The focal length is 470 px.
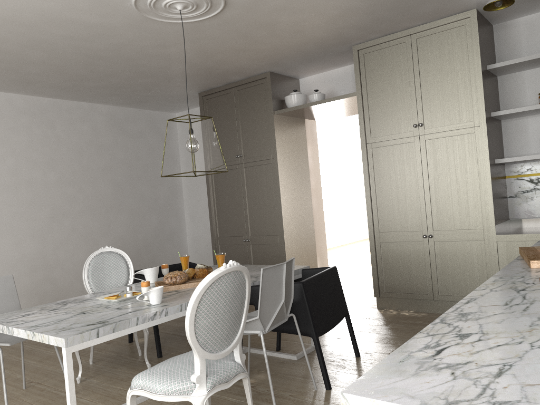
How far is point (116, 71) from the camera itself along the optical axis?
433cm

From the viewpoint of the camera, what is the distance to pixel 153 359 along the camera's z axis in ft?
11.0

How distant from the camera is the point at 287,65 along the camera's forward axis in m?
4.61

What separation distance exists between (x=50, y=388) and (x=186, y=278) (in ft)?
3.78

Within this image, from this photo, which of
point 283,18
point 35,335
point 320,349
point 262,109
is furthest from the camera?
point 262,109

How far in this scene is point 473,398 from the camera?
0.72 meters

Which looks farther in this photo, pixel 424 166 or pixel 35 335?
pixel 424 166

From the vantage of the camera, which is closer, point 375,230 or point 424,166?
point 424,166

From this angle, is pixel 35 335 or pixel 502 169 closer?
pixel 35 335

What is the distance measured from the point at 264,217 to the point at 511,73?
2.63m

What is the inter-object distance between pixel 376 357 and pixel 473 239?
4.40ft

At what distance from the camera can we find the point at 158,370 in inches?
77.3

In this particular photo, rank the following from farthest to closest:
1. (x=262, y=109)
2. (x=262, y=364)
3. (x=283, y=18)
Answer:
1. (x=262, y=109)
2. (x=283, y=18)
3. (x=262, y=364)

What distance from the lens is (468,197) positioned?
12.1 ft

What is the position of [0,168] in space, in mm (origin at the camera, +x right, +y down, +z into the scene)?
(-2659, -336, 4619)

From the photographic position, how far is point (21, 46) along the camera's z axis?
11.5 feet

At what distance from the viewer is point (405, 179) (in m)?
3.99

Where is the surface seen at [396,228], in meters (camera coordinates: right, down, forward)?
(1.10, 0.22, 4.06)

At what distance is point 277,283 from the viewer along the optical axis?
233 centimetres

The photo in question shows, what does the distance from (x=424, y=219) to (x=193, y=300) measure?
2.66 metres

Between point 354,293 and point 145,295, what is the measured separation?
9.91 feet

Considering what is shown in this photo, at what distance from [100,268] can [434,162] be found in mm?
2730

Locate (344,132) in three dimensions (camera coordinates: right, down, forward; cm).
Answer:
(164, -154, 1025)
